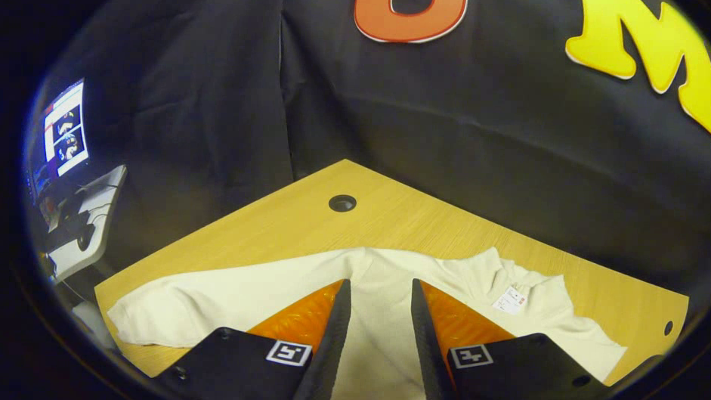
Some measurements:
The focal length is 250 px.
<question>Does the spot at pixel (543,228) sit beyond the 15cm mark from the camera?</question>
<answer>Yes.</answer>
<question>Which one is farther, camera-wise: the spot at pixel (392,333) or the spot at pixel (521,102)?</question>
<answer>The spot at pixel (521,102).</answer>
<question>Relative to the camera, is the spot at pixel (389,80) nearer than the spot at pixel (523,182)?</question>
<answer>No.</answer>
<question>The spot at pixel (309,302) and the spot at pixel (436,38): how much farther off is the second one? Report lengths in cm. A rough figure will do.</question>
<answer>~21cm.</answer>
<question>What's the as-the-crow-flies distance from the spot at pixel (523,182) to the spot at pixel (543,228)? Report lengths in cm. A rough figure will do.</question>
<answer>~12cm.</answer>
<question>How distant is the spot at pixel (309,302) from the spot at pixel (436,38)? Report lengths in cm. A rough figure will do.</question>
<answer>~48cm.</answer>
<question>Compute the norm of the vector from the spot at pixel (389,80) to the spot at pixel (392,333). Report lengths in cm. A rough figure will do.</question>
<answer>~51cm.</answer>
